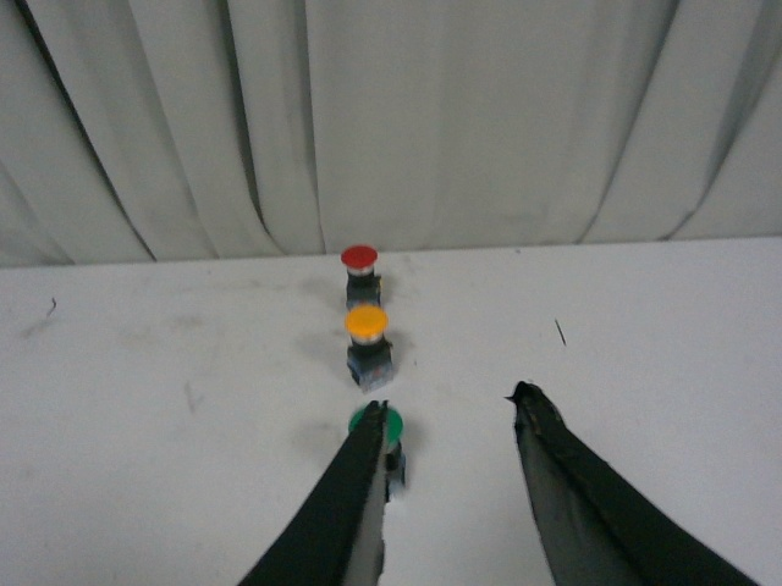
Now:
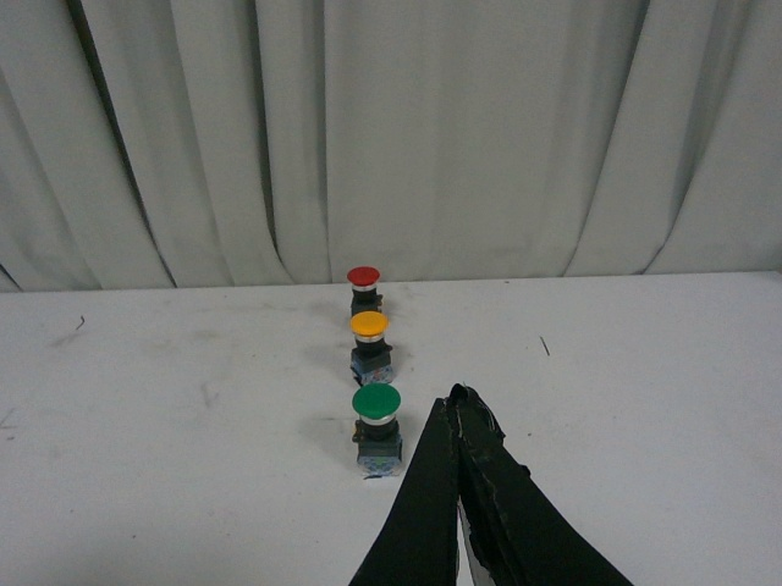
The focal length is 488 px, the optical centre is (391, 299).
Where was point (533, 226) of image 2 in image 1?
[550, 191]
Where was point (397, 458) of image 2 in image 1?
[399, 481]
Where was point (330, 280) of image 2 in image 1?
[323, 250]
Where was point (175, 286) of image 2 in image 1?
[153, 259]
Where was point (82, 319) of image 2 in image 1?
[53, 302]
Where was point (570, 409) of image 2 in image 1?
[588, 412]
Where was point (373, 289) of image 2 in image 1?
[370, 272]
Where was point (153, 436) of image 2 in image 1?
[133, 449]
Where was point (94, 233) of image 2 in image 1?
[56, 207]
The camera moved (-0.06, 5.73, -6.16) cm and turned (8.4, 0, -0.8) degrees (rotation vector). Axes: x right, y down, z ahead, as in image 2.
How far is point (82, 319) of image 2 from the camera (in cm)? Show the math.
Same point in image 1: (53, 302)
Lens distortion: small
Without the rotation = (53, 302) rotated by (-8.4, 0, 0.8) degrees = (49, 369)
Disparity in y = 369 − 319 = 50 px
Pixels from centre = 369 − 299 = 70 px
Depth = (focal length × move down − pixels from centre × move ahead) / disparity = (488 × 5.73 − 70 × (-6.16)) / 50 = (2796.24 − (-431.2)) / 50 = 3227.44 / 50 = 64.5 cm
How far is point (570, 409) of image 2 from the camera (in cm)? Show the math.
Same point in image 1: (588, 412)
Lens distortion: small
Without the rotation = (588, 412) rotated by (-8.4, 0, 0.8) degrees = (595, 494)
Disparity in y = 494 − 409 = 85 px
Pixels from centre = 494 − 299 = 195 px
Depth = (focal length × move down − pixels from centre × move ahead) / disparity = (488 × 5.73 − 195 × (-6.16)) / 85 = (2796.24 − (-1201.2)) / 85 = 3997.44 / 85 = 47.0 cm
